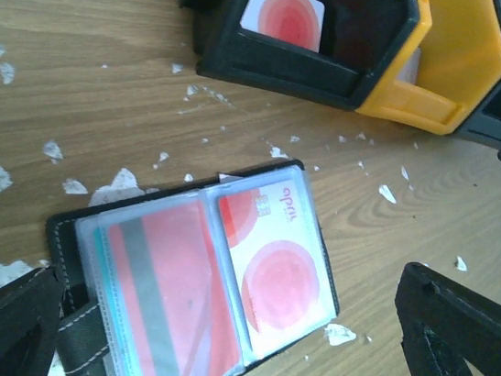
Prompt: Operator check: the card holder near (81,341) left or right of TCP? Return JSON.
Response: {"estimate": "left"}

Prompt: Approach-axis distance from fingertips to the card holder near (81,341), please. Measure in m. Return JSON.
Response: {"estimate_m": 0.024}

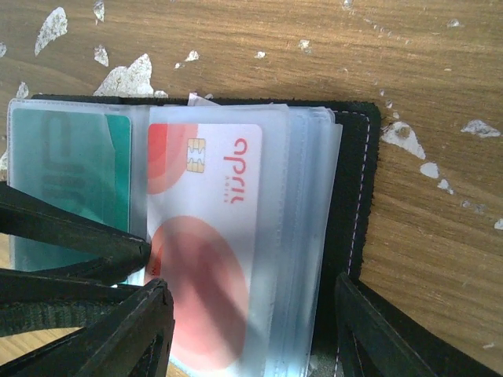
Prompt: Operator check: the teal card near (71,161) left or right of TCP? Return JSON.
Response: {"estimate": "left"}

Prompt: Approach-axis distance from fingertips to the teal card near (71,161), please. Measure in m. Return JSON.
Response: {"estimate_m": 0.044}

